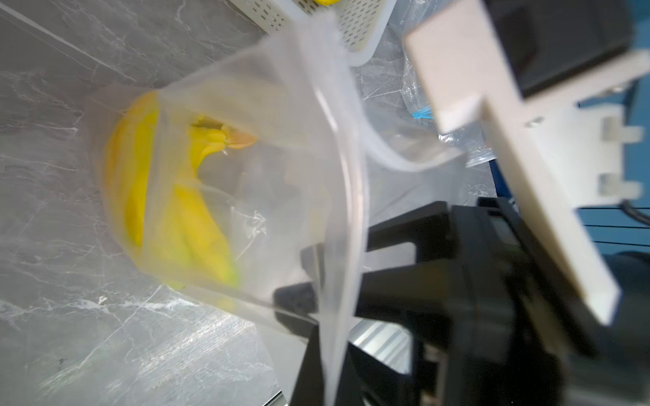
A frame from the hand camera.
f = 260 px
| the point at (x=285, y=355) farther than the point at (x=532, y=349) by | 28 cm |
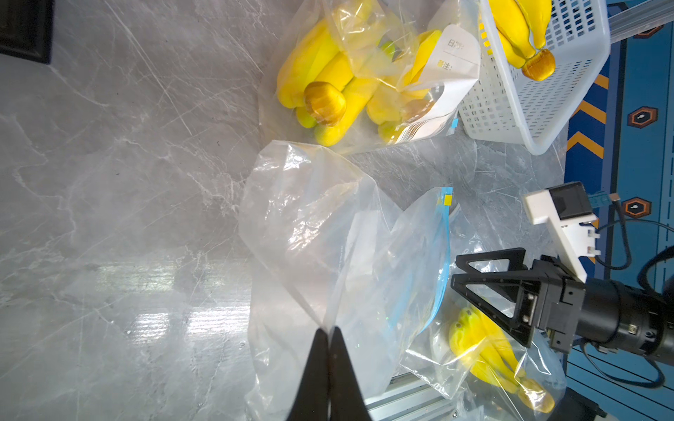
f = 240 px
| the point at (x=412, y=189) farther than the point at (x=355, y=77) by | 14 cm |
